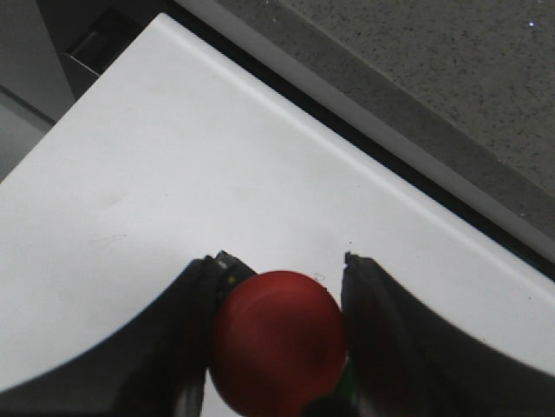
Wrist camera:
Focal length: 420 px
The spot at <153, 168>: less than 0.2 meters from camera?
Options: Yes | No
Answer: No
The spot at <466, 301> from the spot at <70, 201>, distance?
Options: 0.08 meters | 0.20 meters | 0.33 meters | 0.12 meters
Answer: 0.33 meters
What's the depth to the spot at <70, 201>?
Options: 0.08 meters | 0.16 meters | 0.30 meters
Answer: 0.30 meters
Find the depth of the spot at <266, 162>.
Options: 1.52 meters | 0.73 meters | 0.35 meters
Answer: 0.35 meters
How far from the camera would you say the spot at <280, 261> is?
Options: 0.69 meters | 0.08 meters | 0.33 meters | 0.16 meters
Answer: 0.33 meters
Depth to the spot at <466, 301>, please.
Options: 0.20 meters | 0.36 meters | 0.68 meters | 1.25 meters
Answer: 0.36 meters
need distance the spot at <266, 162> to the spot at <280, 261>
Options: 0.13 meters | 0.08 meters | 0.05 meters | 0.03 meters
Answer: 0.08 meters
